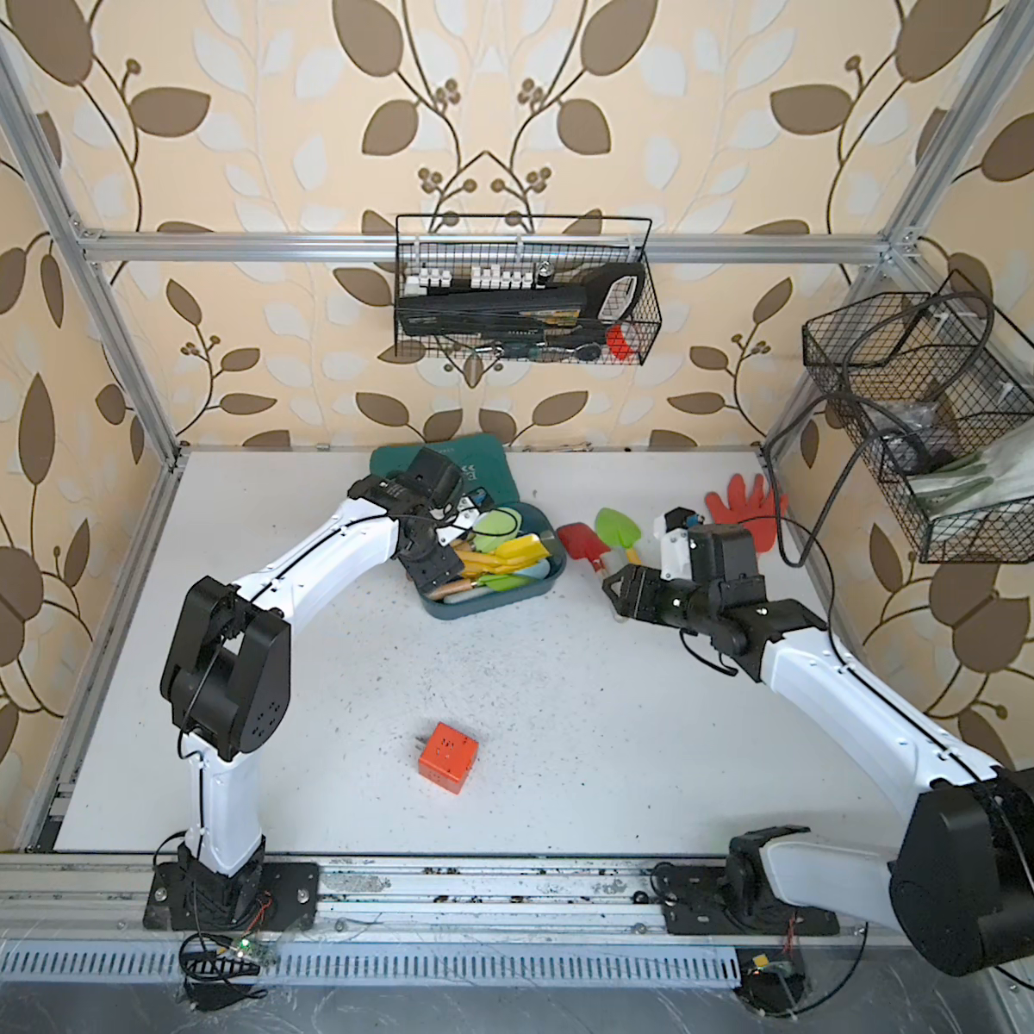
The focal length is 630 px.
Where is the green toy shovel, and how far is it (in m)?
(619, 531), 1.080 m
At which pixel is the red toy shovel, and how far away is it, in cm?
(578, 539), 108.8 cm
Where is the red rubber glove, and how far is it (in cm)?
(741, 507), 114.1 cm
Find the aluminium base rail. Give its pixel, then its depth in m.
(445, 893), 0.765 m
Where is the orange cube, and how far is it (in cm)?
(448, 756), 80.8 cm
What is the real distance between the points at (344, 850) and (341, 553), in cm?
44.2
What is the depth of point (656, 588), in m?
0.77
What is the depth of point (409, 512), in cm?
65.8
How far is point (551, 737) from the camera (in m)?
0.88
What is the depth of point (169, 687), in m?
0.53
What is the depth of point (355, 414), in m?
1.20
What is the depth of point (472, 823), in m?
0.82
